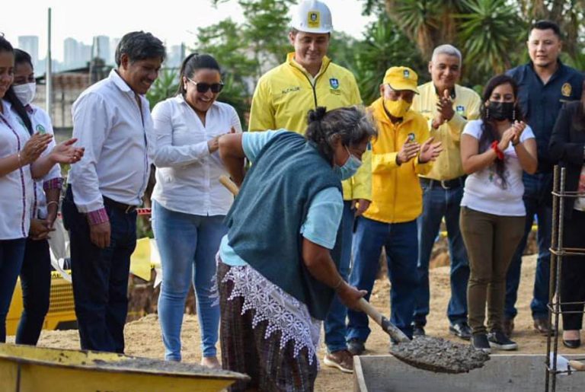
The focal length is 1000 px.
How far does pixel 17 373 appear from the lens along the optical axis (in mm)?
3715

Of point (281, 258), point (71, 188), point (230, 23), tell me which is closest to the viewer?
point (281, 258)

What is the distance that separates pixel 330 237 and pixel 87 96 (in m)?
1.82

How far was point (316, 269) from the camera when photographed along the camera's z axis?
4.30 meters

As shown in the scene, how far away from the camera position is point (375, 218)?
21.7 feet

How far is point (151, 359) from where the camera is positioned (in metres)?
4.32

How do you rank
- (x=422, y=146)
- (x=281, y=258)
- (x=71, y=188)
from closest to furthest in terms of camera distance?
(x=281, y=258), (x=71, y=188), (x=422, y=146)

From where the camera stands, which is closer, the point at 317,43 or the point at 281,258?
the point at 281,258

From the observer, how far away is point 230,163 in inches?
196

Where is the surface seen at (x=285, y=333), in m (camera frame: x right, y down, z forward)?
(-0.03, 0.61, 4.42)

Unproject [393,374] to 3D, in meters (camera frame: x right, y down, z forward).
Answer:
(0.55, 0.97, 5.39)

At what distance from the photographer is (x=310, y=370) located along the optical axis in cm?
450

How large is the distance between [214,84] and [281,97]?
17.6 inches

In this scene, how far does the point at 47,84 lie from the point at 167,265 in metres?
13.6

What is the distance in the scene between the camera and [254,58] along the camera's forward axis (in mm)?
24734

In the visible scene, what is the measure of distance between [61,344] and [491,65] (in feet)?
39.3

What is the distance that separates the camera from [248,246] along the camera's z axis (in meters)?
4.41

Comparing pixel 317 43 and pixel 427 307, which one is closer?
pixel 317 43

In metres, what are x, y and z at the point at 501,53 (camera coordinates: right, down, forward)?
(3.67, -2.50, 17.52)

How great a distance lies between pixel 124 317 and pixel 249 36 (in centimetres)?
1942

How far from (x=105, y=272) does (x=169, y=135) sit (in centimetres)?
99

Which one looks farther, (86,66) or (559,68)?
(86,66)

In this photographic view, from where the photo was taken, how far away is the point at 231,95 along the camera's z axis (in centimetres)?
1811
